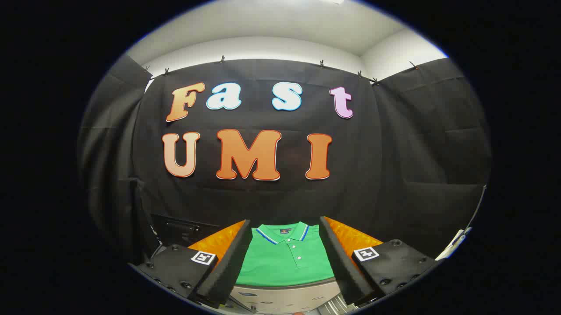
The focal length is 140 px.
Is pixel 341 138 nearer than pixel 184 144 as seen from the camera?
No

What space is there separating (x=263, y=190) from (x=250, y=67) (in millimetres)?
974

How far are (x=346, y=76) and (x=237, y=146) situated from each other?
1.069 meters

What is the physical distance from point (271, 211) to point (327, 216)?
401 mm

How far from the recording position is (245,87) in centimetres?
76.8

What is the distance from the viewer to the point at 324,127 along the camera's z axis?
0.863 metres

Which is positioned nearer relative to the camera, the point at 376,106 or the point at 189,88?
the point at 189,88

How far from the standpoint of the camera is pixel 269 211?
0.829 metres

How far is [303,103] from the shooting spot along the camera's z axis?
0.836 metres

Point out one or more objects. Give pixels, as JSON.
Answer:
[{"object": "green polo shirt", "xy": [287, 258]}]

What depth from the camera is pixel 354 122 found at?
90.3 centimetres

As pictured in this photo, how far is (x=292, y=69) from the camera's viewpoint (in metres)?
0.817

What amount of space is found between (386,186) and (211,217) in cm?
129.9

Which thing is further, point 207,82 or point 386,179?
point 386,179

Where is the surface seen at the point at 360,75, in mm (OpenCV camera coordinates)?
(705, -899, 917)

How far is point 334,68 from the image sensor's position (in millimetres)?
874

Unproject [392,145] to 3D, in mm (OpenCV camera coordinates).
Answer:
(824, -131, 843)

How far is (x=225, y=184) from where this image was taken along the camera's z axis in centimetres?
77.7
